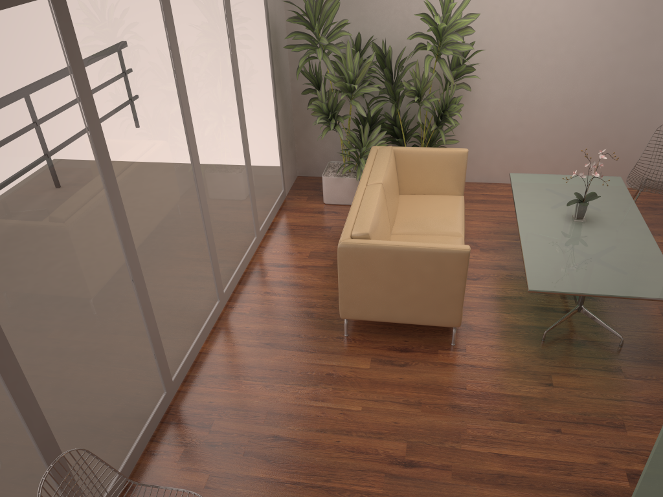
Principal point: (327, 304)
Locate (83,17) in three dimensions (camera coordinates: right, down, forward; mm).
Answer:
(-1100, -1291, 2576)

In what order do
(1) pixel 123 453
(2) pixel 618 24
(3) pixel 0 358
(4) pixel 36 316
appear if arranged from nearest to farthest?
(3) pixel 0 358, (4) pixel 36 316, (1) pixel 123 453, (2) pixel 618 24

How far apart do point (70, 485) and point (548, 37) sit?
541 centimetres

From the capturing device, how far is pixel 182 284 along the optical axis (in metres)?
3.81

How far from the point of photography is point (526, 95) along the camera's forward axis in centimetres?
571

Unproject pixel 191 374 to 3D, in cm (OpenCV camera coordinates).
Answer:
(-95, 49, 399)

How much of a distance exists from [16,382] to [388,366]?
2.36 metres

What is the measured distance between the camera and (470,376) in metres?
3.85

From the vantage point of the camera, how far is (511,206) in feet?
19.1

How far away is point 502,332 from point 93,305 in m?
2.81

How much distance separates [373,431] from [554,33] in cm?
422

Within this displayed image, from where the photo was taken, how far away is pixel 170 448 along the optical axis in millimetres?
3459

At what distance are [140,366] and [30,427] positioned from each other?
93cm

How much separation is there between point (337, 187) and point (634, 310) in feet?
9.87

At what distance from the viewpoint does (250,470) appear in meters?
3.31

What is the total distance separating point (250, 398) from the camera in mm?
3775

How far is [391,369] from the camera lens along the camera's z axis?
3.94m

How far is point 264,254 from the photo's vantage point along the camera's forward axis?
527cm

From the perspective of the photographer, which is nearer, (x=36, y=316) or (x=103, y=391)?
(x=36, y=316)

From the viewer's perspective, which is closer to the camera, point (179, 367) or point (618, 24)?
point (179, 367)

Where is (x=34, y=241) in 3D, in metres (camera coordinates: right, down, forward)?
(-1.21, -0.26, 2.37)

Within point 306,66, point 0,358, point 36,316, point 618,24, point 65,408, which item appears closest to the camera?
point 0,358

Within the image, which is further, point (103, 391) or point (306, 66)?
point (306, 66)
